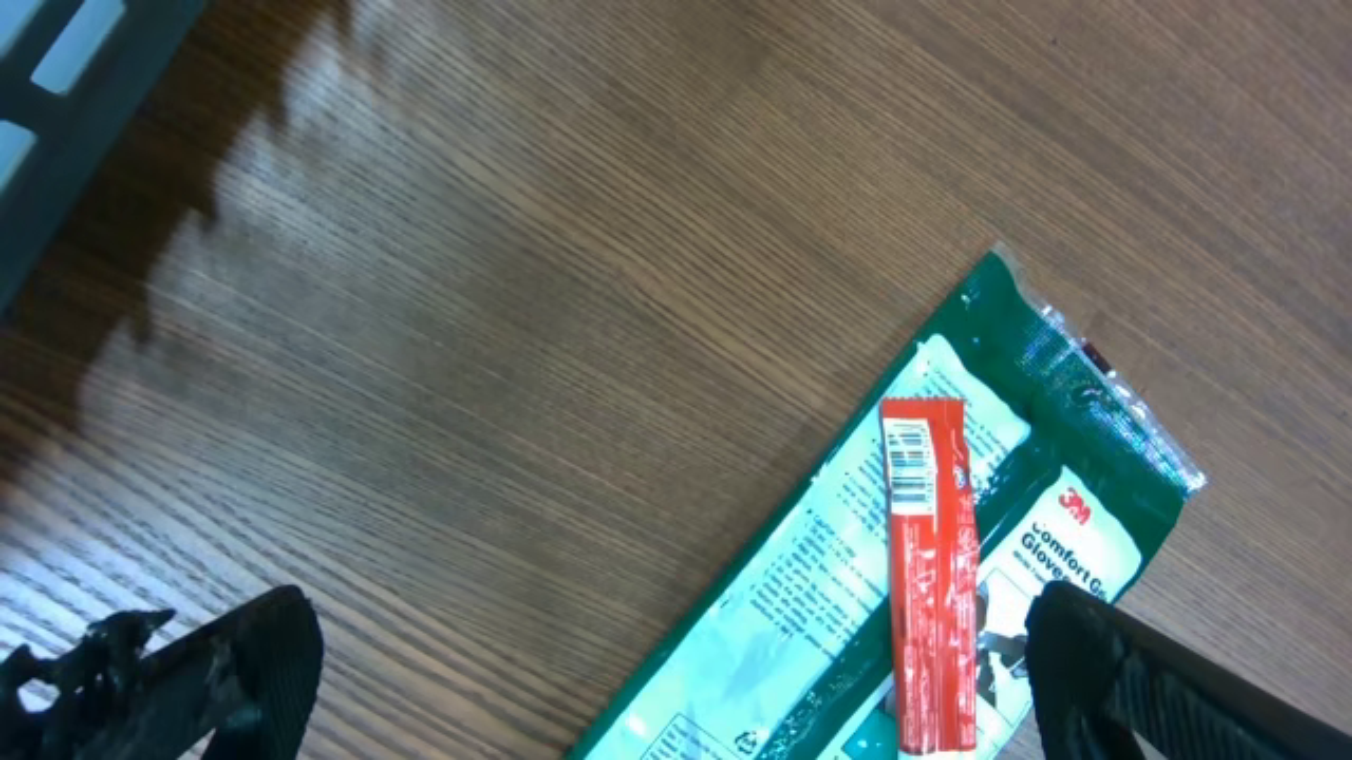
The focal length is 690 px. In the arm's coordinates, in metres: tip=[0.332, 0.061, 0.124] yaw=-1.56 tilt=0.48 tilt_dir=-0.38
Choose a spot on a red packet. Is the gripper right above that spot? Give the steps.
Red packet: at (932, 520)
Going straight down, the gripper lands at: (595, 476)
Offset right in the picture ≈ 0.110 m
Offset up in the picture ≈ -0.013 m
Picture right, in the arm's axes = (cos(yaw), sin(yaw)) = (cos(-1.56), sin(-1.56)) = (0.011, -1.000)
Picture up, in the arm's axes = (-sin(yaw), cos(yaw)) = (1.000, 0.011)
Move = offset right × picture right + offset up × picture up = 0.110 × (0.011, -1.000) + (-0.013) × (1.000, 0.011) = (-0.012, -0.110) m
Target = tip + move = (0.332, 0.061) + (-0.012, -0.110) = (0.320, -0.049) m
Length of the move = √((-0.012)² + (-0.110)²) = 0.111 m
Lined up (within 0.02 m)? 0.111 ≥ 0.02, so no
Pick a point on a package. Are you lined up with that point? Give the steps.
Package: at (763, 682)
Going straight down, the gripper lands at: (595, 476)
Offset right in the picture ≈ 0.056 m
Offset up in the picture ≈ -0.070 m
Picture right, in the arm's axes = (cos(yaw), sin(yaw)) = (cos(-1.56), sin(-1.56)) = (0.011, -1.000)
Picture up, in the arm's axes = (-sin(yaw), cos(yaw)) = (1.000, 0.011)
Move = offset right × picture right + offset up × picture up = 0.056 × (0.011, -1.000) + (-0.070) × (1.000, 0.011) = (-0.069, -0.057) m
Target = tip + move = (0.332, 0.061) + (-0.069, -0.057) = (0.263, 0.004) m
Length of the move = √((-0.069)² + (-0.057)²) = 0.089 m
Lined up (within 0.02 m)? 0.089 ≥ 0.02, so no
